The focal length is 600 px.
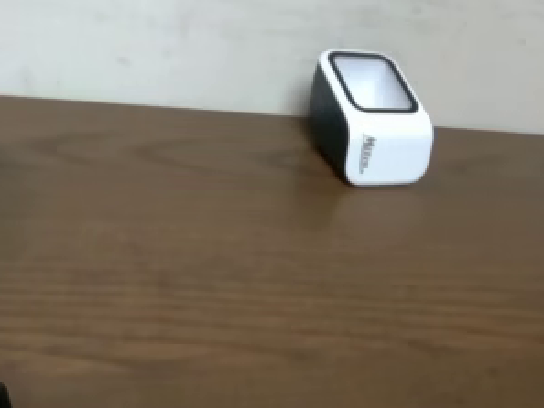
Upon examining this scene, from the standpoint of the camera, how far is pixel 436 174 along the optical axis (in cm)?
58.2

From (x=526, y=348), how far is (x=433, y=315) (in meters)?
0.063

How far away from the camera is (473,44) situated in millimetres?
644

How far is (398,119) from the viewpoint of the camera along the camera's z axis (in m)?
0.517

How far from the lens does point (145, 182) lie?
484 millimetres

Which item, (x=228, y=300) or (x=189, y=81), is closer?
(x=228, y=300)

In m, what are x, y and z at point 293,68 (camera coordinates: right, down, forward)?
(0.024, -0.141, 0.621)

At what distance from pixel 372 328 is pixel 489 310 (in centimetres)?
9.6

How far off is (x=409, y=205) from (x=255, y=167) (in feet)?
0.463

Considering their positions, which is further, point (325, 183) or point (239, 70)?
point (239, 70)

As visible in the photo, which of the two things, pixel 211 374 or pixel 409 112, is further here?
pixel 409 112

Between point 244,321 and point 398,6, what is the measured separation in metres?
0.394

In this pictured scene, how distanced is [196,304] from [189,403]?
7.6cm

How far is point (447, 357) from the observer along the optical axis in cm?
36.3

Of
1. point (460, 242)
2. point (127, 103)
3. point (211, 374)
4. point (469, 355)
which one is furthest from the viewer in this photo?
point (127, 103)

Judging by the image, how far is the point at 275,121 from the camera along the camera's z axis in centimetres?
62.8

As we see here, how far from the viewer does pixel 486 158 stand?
638 millimetres

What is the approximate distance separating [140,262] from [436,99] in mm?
420

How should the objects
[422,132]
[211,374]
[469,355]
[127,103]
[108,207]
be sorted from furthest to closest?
[127,103]
[422,132]
[108,207]
[469,355]
[211,374]

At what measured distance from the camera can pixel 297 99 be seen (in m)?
0.639

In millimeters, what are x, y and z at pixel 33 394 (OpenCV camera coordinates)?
(-116, 93, 295)

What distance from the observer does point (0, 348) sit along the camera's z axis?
12.46 inches

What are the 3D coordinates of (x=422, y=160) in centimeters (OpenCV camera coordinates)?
(13.6, -4.0, 53.4)
